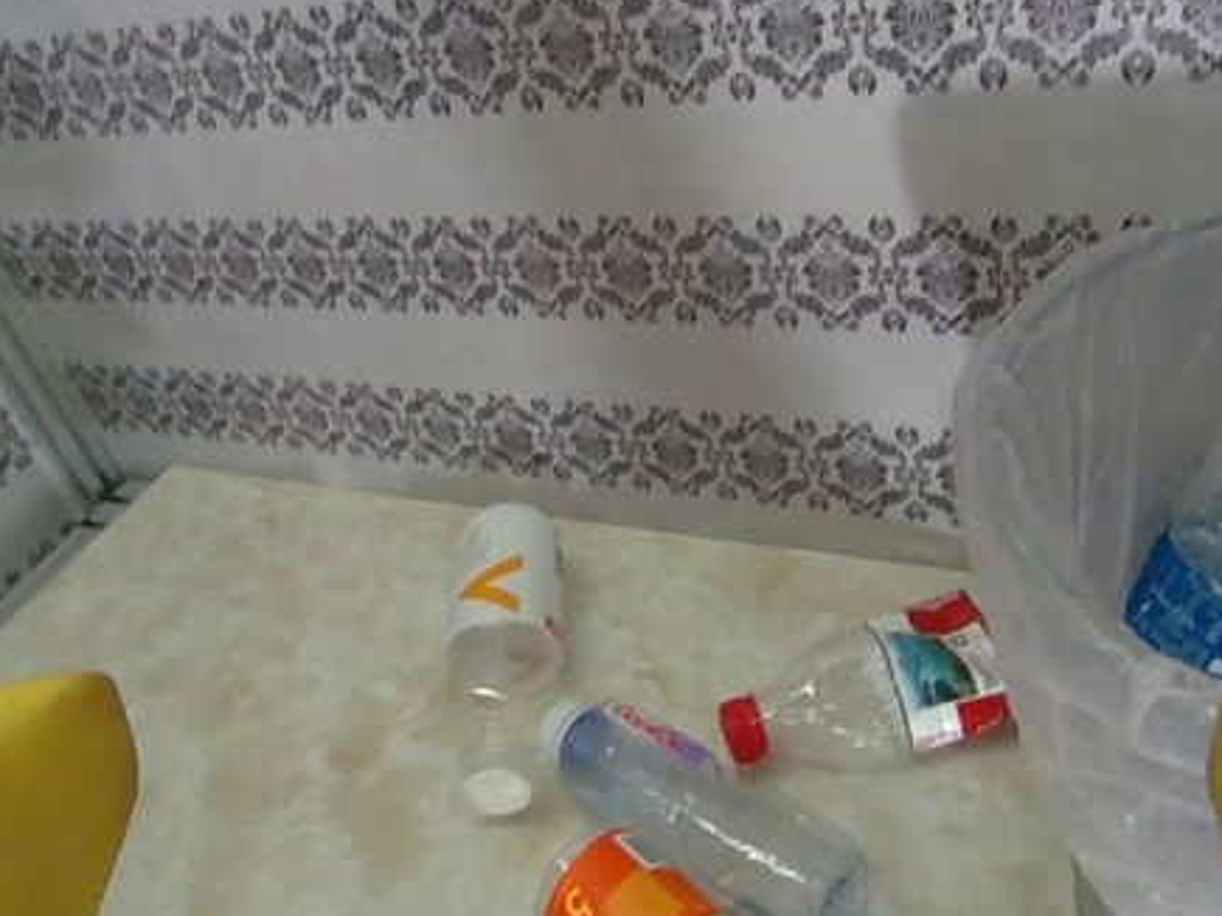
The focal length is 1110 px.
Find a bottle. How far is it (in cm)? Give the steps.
Position in the image: (905, 684)
Opposite edges: (838, 630), (883, 766)
Apparent span = √((883 - 838)² + (766 - 630)²) = 143 px
True span ≈ 6.9 cm
Depth = focal length · true span / apparent span = 1110 · 6.9 / 143 = 53.6 cm
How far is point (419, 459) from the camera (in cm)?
80.1
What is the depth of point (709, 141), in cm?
56.2
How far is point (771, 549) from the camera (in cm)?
70.5
